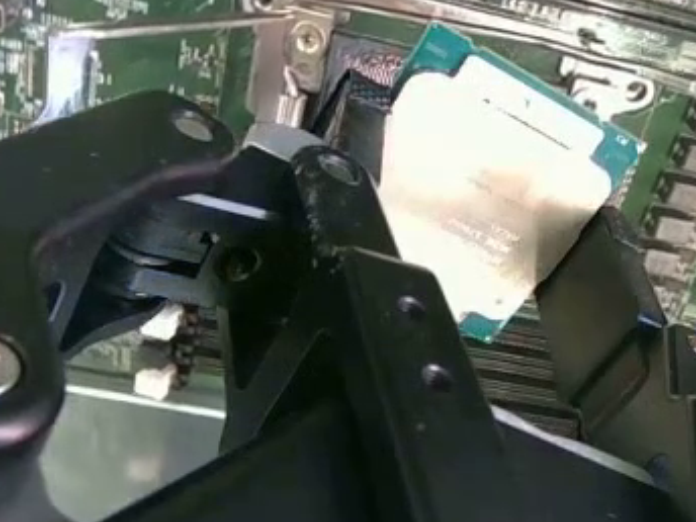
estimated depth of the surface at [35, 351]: 7.0 cm
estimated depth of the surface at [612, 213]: 14.9 cm
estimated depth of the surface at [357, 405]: 8.1 cm
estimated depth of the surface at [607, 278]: 13.8 cm
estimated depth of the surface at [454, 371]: 8.3 cm
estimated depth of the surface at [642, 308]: 12.8 cm
